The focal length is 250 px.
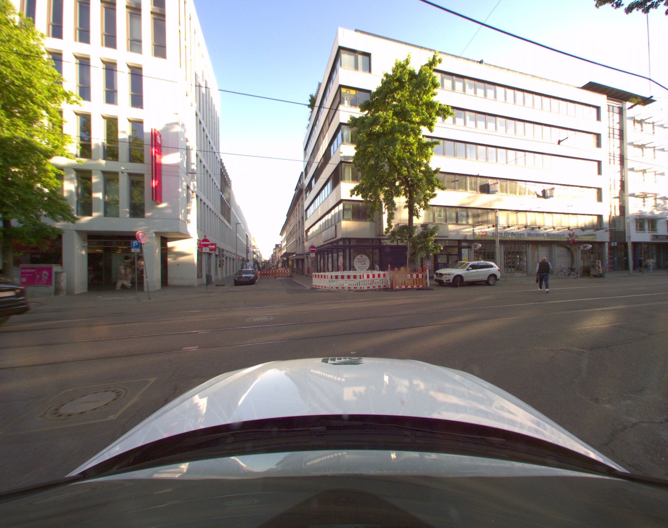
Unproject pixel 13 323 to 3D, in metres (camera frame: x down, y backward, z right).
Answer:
(1.72, -7.10, -9.24)

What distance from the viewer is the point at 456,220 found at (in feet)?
76.2

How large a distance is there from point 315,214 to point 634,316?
26.8m

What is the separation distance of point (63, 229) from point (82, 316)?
1073 centimetres

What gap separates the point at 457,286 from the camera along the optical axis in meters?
16.9

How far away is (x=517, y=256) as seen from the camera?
83.9 ft

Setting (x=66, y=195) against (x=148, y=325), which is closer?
(x=148, y=325)

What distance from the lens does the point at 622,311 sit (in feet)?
24.3

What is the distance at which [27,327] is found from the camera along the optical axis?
21.5ft

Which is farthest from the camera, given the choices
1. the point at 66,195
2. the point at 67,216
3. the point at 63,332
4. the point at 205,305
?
the point at 66,195

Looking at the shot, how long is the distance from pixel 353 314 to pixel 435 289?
30.2ft

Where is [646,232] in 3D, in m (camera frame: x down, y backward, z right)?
(-3.67, -30.92, 38.06)

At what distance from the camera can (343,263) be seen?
2063cm

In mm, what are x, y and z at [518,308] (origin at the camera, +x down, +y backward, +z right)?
(1488, -8246, 5940)

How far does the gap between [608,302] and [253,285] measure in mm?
21538

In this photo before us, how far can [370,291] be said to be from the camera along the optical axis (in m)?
14.7

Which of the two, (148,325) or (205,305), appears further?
(205,305)

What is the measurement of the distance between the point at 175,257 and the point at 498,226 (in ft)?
94.7

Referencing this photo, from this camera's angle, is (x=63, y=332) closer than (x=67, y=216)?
Yes

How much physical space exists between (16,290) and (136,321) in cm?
270

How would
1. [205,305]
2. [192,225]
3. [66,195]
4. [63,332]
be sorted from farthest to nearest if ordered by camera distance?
[192,225] → [66,195] → [205,305] → [63,332]

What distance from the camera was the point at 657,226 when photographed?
31650 millimetres

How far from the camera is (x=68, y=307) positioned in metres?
11.2
